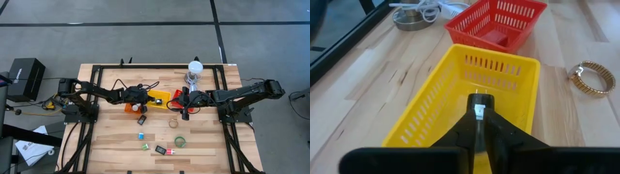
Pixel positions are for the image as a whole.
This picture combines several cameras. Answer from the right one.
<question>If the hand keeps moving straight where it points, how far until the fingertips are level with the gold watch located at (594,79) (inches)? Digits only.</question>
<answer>5.0</answer>
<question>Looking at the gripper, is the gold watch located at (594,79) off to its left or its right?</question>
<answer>right</answer>
